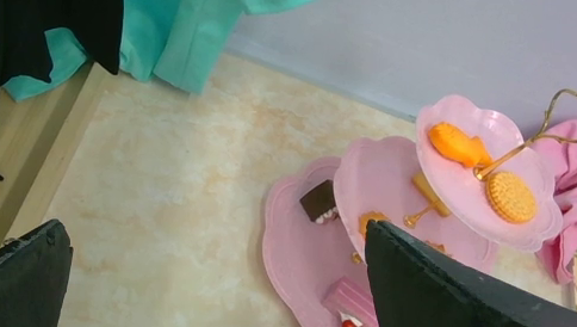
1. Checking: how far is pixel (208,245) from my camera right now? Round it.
57 centimeters
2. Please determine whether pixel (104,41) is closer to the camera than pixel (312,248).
Yep
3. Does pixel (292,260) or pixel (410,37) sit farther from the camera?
Pixel (410,37)
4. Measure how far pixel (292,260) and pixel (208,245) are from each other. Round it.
10 centimeters
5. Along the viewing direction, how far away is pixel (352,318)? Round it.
57 centimeters
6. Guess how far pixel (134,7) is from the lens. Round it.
58 centimeters
